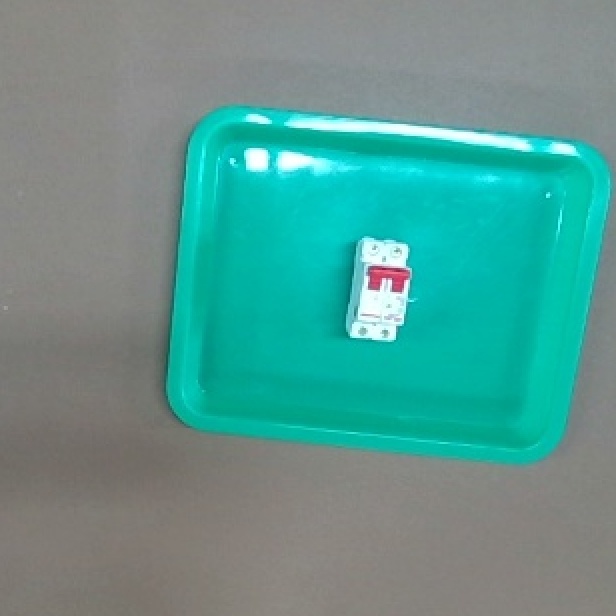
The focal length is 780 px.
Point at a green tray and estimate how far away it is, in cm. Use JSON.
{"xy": [501, 215], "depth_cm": 63.2}
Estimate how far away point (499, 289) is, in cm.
64.4
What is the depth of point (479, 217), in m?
0.633
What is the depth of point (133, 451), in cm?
68.8
